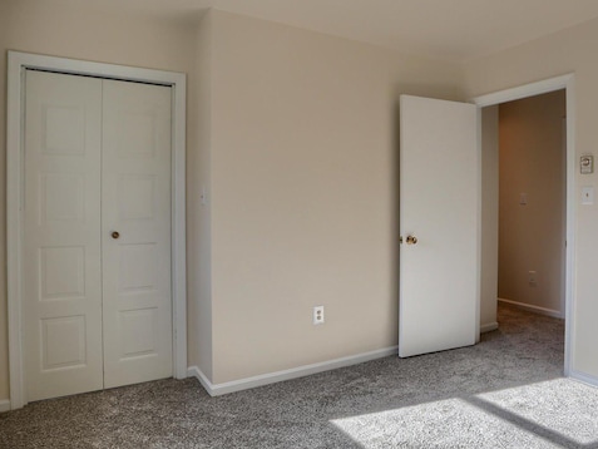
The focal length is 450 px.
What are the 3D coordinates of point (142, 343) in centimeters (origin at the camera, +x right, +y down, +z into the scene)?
(-106, 80, 297)

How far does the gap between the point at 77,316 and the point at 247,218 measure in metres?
1.24

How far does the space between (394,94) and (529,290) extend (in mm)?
2889

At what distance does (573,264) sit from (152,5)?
321cm

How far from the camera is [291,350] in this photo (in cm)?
308

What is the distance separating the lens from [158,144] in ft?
9.81

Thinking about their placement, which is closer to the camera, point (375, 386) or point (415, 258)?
point (375, 386)

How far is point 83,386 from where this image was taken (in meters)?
2.80

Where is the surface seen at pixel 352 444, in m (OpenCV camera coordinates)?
(0.26, 1.08, 2.19)

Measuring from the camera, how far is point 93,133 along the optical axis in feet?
9.16

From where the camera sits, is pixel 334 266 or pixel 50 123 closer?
pixel 50 123

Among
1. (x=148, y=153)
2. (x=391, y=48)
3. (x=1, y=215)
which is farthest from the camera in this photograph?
(x=391, y=48)

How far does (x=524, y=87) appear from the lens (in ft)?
11.1

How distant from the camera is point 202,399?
2717mm

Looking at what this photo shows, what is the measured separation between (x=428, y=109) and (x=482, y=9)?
0.84m

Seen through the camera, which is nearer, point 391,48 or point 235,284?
point 235,284

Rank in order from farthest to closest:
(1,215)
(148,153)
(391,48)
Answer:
(391,48), (148,153), (1,215)

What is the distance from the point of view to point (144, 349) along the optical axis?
2.98m

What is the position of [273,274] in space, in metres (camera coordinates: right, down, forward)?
(-0.17, 0.33, 3.00)

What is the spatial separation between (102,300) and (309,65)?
2100mm

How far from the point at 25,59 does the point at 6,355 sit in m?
1.73

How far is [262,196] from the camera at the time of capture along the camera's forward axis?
2940 millimetres

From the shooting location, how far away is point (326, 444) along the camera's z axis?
7.16ft
